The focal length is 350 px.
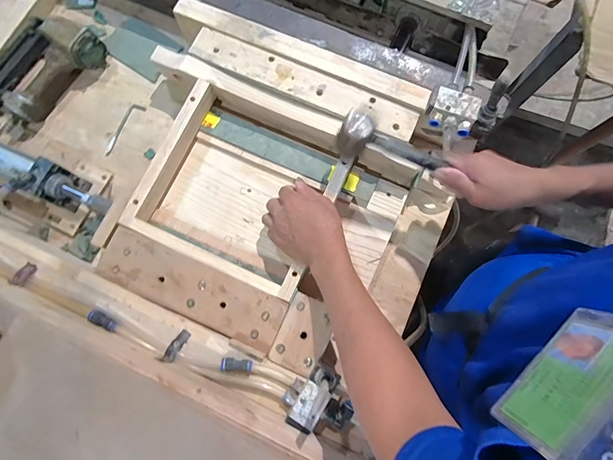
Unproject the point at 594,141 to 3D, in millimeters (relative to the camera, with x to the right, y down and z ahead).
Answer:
(856, -264, 1044)

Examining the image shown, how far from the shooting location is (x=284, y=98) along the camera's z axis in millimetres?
579

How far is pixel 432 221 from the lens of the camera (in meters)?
0.61

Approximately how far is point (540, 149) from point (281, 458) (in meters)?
1.58

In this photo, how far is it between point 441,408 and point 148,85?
69.8 centimetres

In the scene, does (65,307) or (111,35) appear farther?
(111,35)

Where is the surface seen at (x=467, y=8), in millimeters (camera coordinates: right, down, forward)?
(254, -348, 554)

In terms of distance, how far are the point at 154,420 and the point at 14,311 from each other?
8.58 inches

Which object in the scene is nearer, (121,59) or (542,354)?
(542,354)

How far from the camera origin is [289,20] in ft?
1.96

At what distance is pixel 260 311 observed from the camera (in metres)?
0.50

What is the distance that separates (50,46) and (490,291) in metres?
0.83

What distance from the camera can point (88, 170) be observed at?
2.041 feet

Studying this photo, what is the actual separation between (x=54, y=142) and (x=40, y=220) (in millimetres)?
149

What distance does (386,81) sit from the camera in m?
0.57

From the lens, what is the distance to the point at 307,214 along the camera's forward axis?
482mm

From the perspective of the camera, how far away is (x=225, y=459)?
0.39 m

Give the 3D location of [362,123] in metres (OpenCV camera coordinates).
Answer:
(0.079, -0.150, 0.494)

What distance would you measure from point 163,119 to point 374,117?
38.2cm

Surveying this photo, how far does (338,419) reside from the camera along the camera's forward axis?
44.9 centimetres

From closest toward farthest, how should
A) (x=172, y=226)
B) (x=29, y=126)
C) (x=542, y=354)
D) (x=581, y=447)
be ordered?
(x=581, y=447)
(x=542, y=354)
(x=172, y=226)
(x=29, y=126)

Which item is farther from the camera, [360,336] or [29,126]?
[29,126]

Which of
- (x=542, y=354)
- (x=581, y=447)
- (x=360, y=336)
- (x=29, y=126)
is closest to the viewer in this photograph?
(x=581, y=447)
